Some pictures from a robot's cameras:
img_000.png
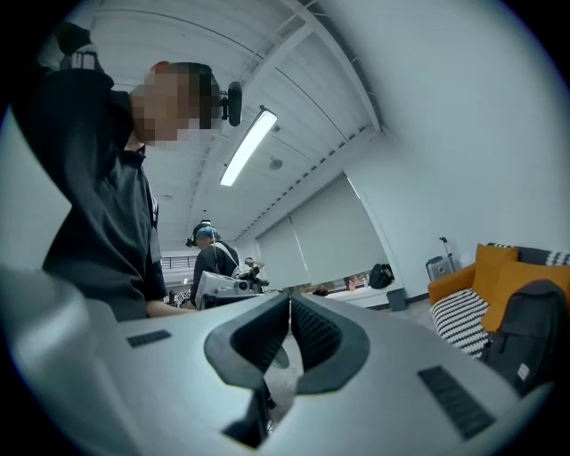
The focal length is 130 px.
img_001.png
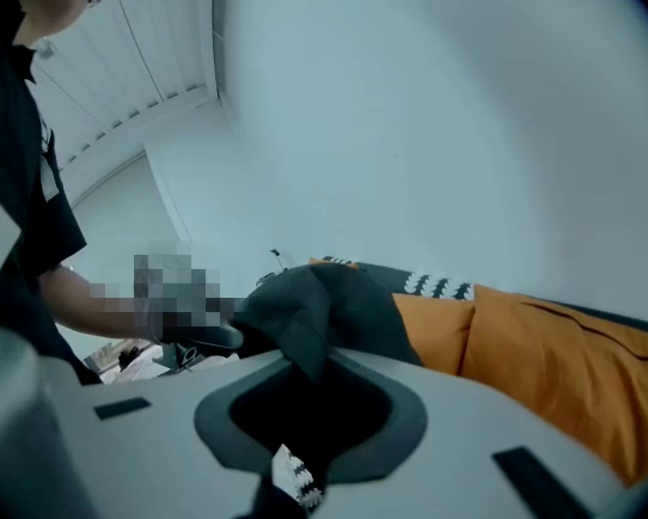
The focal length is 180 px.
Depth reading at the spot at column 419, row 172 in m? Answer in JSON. {"estimate_m": 0.40}
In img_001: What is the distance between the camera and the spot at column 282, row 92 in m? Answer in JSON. {"estimate_m": 0.68}
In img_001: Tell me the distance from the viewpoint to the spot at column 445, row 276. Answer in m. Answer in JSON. {"estimate_m": 0.47}
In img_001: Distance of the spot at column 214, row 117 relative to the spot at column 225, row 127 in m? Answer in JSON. {"estimate_m": 0.19}
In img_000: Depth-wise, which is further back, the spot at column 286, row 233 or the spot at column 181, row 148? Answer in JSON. {"estimate": "spot at column 286, row 233"}
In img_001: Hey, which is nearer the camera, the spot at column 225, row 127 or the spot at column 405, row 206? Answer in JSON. {"estimate": "spot at column 405, row 206"}
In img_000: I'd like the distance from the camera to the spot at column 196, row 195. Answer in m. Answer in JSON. {"estimate_m": 1.94}
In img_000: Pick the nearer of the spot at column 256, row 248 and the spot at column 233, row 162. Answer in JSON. {"estimate": "spot at column 233, row 162"}
